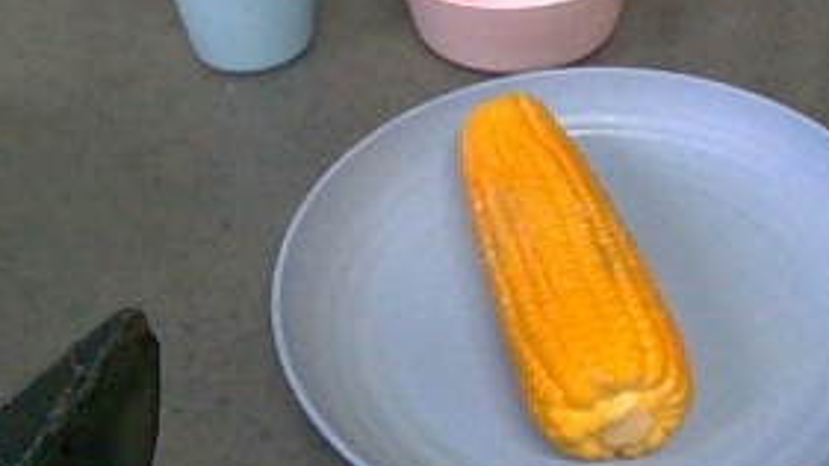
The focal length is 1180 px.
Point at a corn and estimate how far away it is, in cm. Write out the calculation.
Pixel: (591, 337)
Endpoints: (498, 299), (638, 252)
Apparent size = √((638 − 498)² + (299 − 252)²) = 148 px
Real size ≈ 4.7 cm
Depth = focal length × real size ÷ apparent size = 1180 × 4.7 ÷ 148 = 37.5 cm
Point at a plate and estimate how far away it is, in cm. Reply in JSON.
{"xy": [789, 252], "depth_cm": 43.7}
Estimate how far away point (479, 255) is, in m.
0.44
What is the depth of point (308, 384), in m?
0.37
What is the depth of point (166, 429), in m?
0.38
